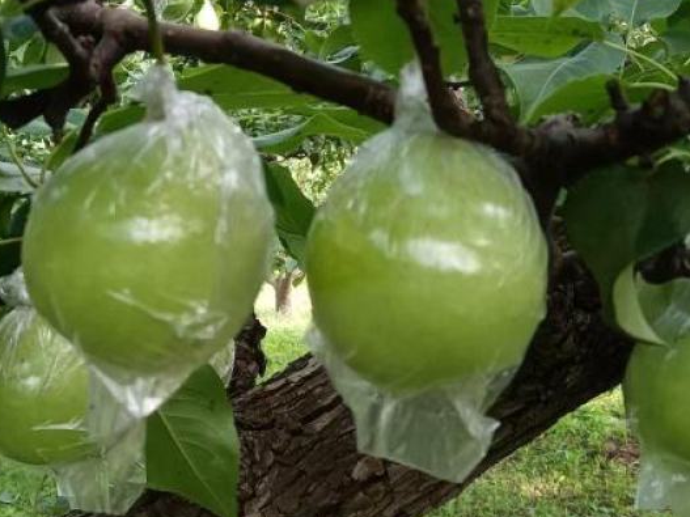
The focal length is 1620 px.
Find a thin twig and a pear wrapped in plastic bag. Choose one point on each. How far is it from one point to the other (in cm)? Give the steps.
Thin twig: pixel (475, 32), depth ~ 51.3 cm
Pear wrapped in plastic bag: pixel (424, 288), depth ~ 51.1 cm
Gap across the image ~ 8.3 cm
Depth gap = 51.3 - 51.1 = 0.2 cm
Straight-line distance = sqrt(gap across the image**2 + depth gap**2) = sqrt(8.3**2 + 0.2**2) = 8.3 cm
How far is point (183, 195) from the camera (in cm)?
52.8
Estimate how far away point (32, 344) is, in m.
0.761
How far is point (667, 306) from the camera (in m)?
0.669
